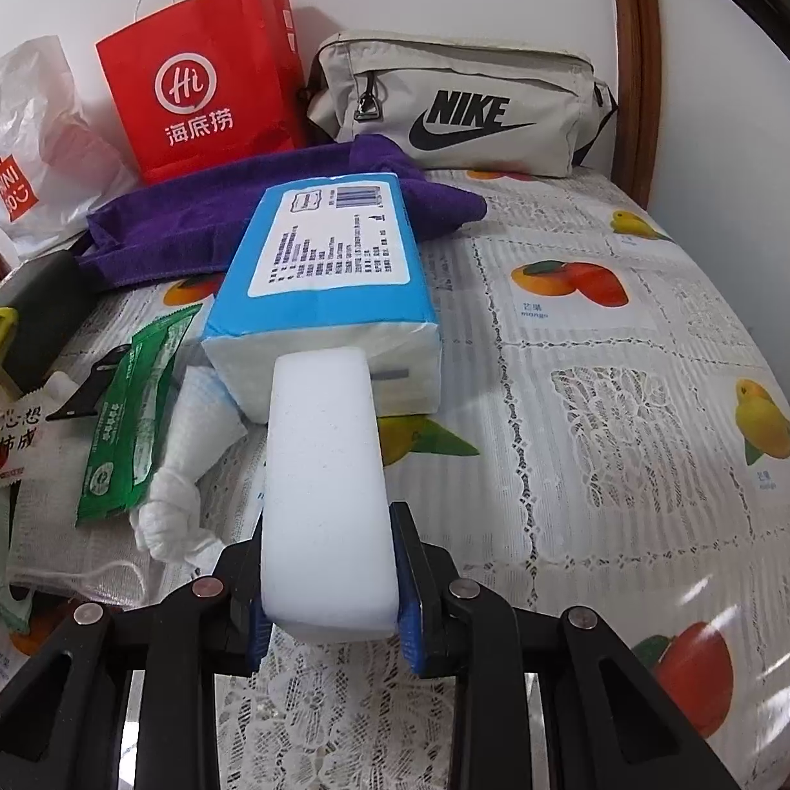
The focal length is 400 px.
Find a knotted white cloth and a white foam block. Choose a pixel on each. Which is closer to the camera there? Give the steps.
Knotted white cloth: at (193, 463), depth ≈ 15.1 cm
White foam block: at (322, 463), depth ≈ 10.1 cm
Depths: 10.1 < 15.1
Answer: white foam block
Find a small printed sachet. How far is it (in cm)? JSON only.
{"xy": [19, 450], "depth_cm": 16.2}
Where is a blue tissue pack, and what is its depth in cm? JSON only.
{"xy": [328, 270], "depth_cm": 15.2}
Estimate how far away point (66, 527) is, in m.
0.148
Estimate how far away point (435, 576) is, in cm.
8.3
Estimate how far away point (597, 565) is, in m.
0.116
